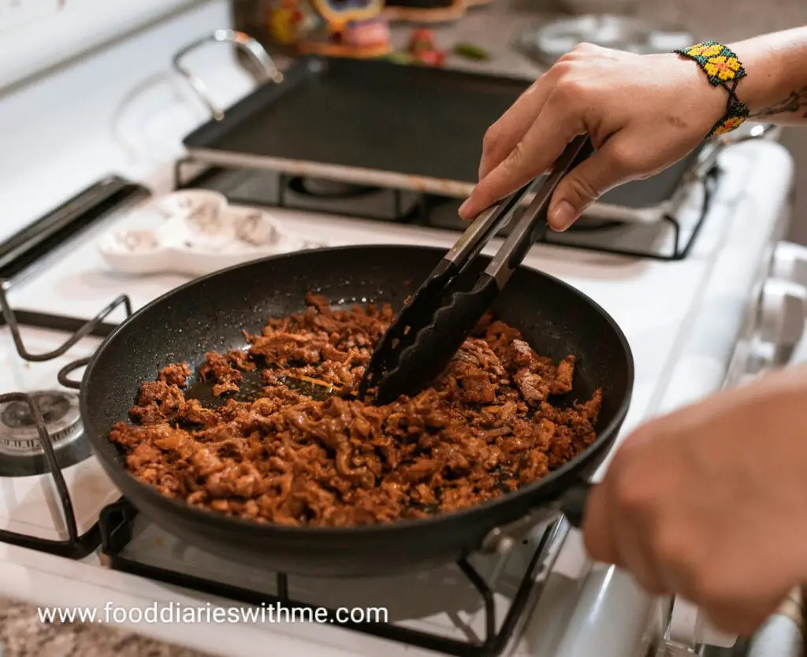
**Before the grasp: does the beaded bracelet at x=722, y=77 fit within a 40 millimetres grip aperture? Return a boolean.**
true

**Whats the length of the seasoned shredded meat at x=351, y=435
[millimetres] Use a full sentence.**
Along its longest axis, the seasoned shredded meat at x=351, y=435 measures 252 millimetres.

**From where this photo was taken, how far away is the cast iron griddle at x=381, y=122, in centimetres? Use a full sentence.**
The z-distance from the camera to the cast iron griddle at x=381, y=122 is 107.5 centimetres.

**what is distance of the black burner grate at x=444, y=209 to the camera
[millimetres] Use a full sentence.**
The black burner grate at x=444, y=209 appears at a camera distance of 1018 millimetres.

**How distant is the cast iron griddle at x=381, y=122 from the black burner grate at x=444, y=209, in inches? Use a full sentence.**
Measured point to point, the black burner grate at x=444, y=209 and the cast iron griddle at x=381, y=122 are 4.2 inches apart.

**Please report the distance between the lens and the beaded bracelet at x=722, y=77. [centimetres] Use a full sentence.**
From where the picture was taken, the beaded bracelet at x=722, y=77 is about 76.8 centimetres away.

